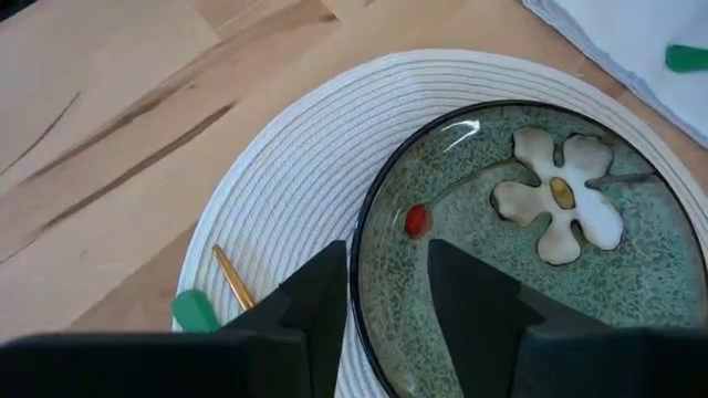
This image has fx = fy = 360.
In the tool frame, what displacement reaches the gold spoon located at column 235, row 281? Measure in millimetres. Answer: Using the gripper's own axes, the move from the fingertips to the gold spoon located at column 235, row 281 is 79 mm left, 65 mm down and 86 mm forward.
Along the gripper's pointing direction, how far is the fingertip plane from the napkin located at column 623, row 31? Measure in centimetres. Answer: That'd be 19.2 cm.
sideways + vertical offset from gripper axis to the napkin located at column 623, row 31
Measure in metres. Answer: In the gripper frame, pointing the fingers straight at the napkin located at column 623, row 31 calls for a shift of 0.189 m right and 0.079 m up.
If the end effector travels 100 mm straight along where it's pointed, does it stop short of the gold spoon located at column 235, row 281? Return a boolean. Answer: false
